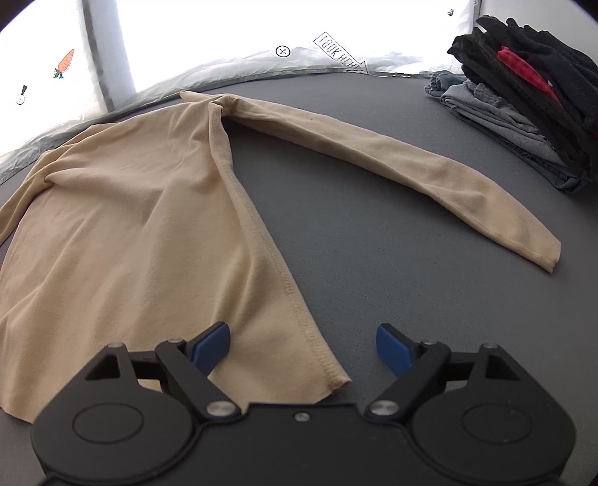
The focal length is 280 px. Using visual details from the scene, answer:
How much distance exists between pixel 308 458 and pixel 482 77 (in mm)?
499

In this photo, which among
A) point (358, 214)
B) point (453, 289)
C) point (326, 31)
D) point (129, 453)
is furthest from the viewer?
point (326, 31)

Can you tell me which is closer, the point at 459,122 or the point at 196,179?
the point at 196,179

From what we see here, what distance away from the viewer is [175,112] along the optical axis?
1.018ft

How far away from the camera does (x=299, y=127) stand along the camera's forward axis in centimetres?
26.8

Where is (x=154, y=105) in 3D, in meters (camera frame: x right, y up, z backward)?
(-0.291, 0.295, -0.416)

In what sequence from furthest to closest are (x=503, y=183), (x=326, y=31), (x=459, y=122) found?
(x=326, y=31)
(x=459, y=122)
(x=503, y=183)

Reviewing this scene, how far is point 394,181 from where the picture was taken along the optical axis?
248 mm

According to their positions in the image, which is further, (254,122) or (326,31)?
(326,31)

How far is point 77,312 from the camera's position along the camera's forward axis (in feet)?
0.518

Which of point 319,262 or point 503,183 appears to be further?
point 503,183

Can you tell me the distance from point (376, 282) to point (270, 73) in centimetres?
48.1

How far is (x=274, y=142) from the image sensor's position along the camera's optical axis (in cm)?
29.2

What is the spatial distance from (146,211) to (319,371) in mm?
200

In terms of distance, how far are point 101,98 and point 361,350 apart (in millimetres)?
602

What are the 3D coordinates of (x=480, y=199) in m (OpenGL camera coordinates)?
(0.171, 0.059, -0.230)

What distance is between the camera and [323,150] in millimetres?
271

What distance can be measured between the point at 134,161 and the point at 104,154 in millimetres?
79

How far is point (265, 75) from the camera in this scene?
455 millimetres

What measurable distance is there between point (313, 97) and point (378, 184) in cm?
24.3

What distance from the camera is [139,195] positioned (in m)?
0.233

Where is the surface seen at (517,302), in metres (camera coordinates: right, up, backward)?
(0.166, -0.034, -0.170)

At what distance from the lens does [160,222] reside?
0.684 ft
